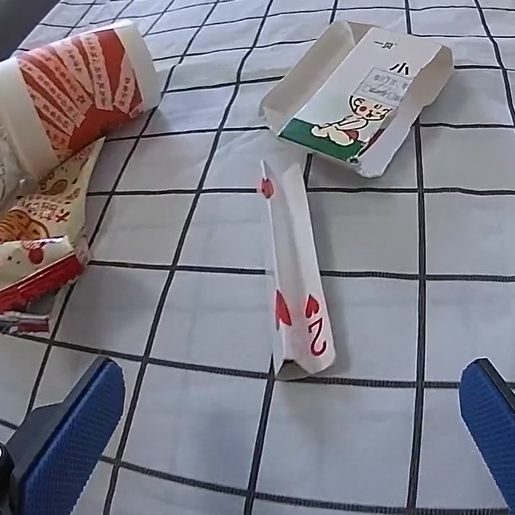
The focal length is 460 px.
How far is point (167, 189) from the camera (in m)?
0.202
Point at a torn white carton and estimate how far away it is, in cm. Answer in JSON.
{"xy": [303, 342], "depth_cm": 13.6}
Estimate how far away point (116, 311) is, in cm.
16.8
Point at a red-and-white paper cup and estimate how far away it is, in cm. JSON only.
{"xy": [61, 95], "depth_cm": 18.6}
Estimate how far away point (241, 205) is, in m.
0.187
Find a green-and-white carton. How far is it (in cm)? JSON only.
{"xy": [352, 98], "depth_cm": 17.7}
